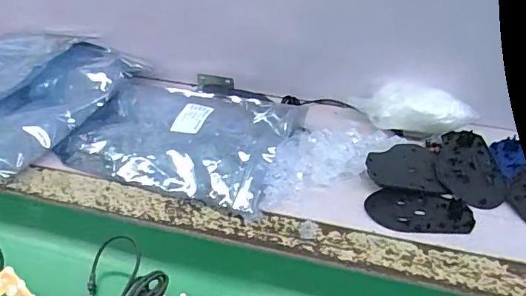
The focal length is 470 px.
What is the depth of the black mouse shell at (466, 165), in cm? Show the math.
Endpoints: (446, 133), (488, 209)
True size ≈ 10.2 cm
Apparent size = √((488 − 446)² + (209 − 133)²) = 87 px
Distance = focal length × true size / apparent size = 470 × 10.2 / 87 = 55.1 cm
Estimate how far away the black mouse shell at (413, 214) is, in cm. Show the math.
Endpoints: (364, 207), (475, 220)
True size ≈ 12.2 cm
Apparent size = √((475 − 364)² + (220 − 207)²) = 112 px
Distance = focal length × true size / apparent size = 470 × 12.2 / 112 = 51.2 cm
